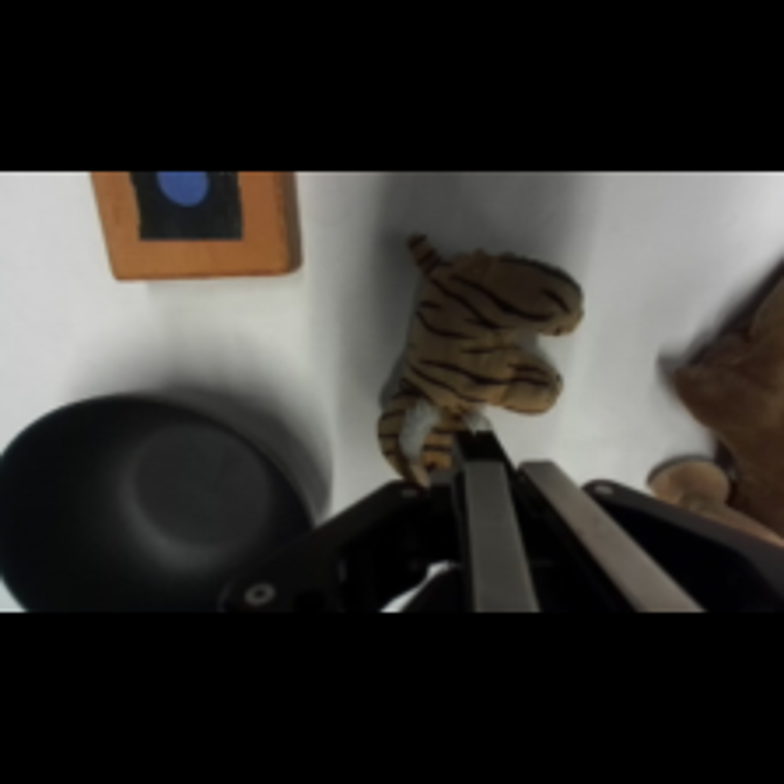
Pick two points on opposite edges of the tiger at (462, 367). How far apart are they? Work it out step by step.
Real size ≈ 8.3 cm
Endpoints: (406, 356), (560, 387)
Size in the image = sqrt((560 - 406)^2 + (387 - 356)^2) = 157 px
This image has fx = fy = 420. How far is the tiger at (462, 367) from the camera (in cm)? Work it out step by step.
Depth = focal length * real size / size in the image = 420 * 8.3 / 157 = 22.2 cm
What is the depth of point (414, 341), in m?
0.23
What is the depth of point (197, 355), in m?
0.26
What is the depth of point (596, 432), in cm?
28.3
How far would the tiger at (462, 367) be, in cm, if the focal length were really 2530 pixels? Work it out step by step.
Depth = focal length * real size / size in the image = 2530 * 8.3 / 157 = 133.8 cm
